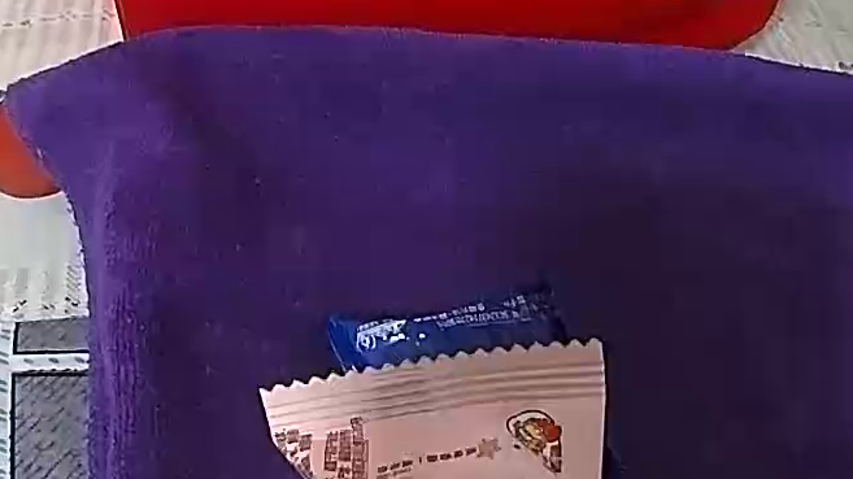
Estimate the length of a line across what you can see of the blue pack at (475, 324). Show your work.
Physical size: about 5.7 cm
Opposite edges: (330, 347), (557, 312)
Size in the image = sqrt((557 - 330)^2 + (347 - 312)^2) = 230 px
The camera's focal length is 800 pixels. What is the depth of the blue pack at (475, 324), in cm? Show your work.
Distance from the camera = focal length * physical size / size in the image = 800 * 5.7 / 230 = 19.8 cm
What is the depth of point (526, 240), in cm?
21.8
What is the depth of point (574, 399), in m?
0.116
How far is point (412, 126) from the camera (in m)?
0.216
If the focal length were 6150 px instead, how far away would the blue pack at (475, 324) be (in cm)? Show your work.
Distance from the camera = focal length * physical size / size in the image = 6150 * 5.7 / 230 = 152.4 cm
